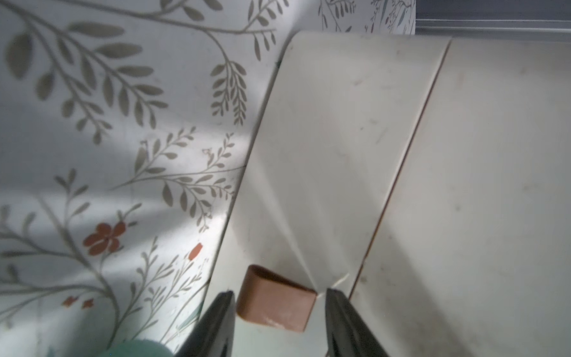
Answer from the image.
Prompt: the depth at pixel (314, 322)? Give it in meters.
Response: Maybe 0.100 m.

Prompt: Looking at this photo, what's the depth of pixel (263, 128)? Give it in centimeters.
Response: 12.5 cm or so.

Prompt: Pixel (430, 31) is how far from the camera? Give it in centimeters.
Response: It's 46.5 cm away.

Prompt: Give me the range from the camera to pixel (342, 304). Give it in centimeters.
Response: I'd estimate 8.4 cm.

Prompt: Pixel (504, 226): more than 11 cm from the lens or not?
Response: No

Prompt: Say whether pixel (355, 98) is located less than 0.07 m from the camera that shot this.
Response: No

